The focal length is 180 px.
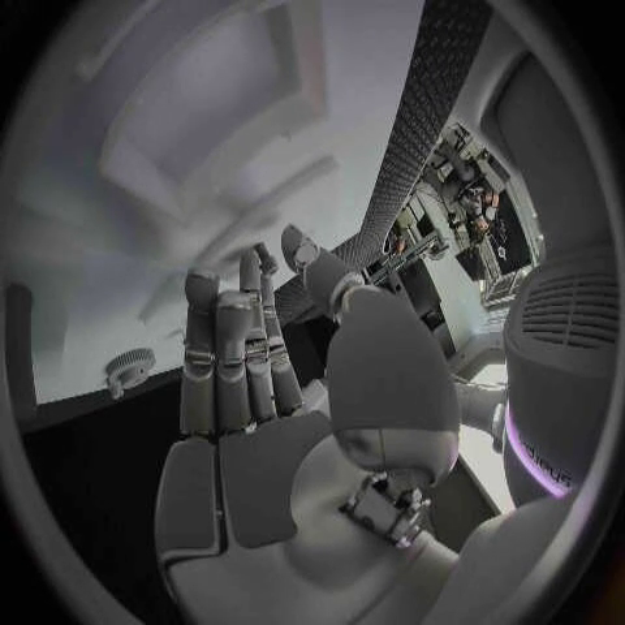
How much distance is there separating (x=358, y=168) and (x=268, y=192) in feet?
0.247

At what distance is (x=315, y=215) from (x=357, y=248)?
0.730ft

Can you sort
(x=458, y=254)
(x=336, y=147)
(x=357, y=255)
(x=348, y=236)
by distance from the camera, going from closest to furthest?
1. (x=336, y=147)
2. (x=348, y=236)
3. (x=357, y=255)
4. (x=458, y=254)

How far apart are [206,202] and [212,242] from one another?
3.0 cm

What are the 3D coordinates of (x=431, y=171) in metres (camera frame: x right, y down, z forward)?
(1.657, -1.508, 1.705)

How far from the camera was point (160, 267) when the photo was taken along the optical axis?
0.083 metres

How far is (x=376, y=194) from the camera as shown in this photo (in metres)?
0.183

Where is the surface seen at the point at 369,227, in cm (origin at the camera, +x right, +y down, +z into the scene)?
(10.3, -11.4, 27.2)

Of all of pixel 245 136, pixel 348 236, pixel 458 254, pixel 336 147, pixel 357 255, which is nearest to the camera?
pixel 245 136

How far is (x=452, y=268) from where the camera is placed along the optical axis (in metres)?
2.490

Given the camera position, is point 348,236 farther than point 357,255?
No

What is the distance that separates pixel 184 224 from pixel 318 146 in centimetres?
8.0

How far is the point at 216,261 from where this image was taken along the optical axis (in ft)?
0.377

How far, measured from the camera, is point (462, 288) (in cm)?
247.3

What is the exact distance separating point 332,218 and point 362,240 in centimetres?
17.4

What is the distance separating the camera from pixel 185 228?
0.250 ft

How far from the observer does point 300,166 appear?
0.285ft

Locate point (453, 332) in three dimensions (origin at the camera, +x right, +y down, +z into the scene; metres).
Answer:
(2.855, 0.333, 2.711)

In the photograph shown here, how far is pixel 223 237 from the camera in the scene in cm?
10.2

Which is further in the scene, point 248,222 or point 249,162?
point 248,222

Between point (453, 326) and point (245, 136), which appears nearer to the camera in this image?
point (245, 136)

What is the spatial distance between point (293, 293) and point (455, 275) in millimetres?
3485

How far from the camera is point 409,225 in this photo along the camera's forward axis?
50.58 inches
